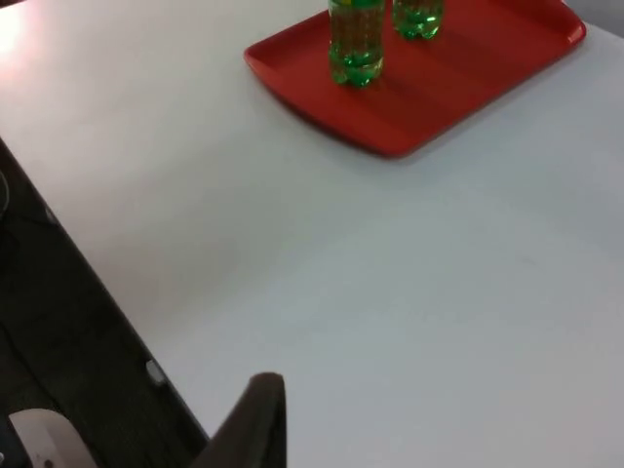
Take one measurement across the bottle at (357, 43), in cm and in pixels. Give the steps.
Physical size ~ 5.5 cm
Edges: (331, 43), (381, 43)
Apparent size = 381 - 331 = 50 px
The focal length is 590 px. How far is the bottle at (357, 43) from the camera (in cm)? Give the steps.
Distance = focal length * physical size / apparent size = 590 * 5.5 / 50 = 64.9 cm
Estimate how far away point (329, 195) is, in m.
0.566
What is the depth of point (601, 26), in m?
0.771
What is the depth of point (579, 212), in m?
0.542
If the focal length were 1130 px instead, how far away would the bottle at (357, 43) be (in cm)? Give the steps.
Distance = focal length * physical size / apparent size = 1130 * 5.5 / 50 = 124.3 cm
